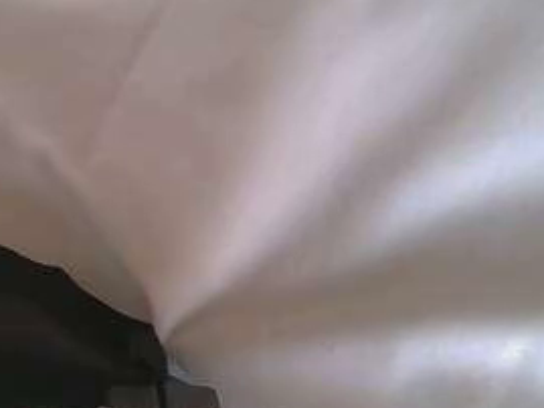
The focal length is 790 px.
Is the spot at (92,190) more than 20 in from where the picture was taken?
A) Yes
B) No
B)
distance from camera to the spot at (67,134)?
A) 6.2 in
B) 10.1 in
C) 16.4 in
B)
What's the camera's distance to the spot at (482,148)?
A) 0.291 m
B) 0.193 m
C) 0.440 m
B)
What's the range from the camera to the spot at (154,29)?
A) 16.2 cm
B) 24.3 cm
B)
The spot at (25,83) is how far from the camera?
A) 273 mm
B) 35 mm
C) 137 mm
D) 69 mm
A)
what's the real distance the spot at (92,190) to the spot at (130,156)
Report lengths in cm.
1.8 cm
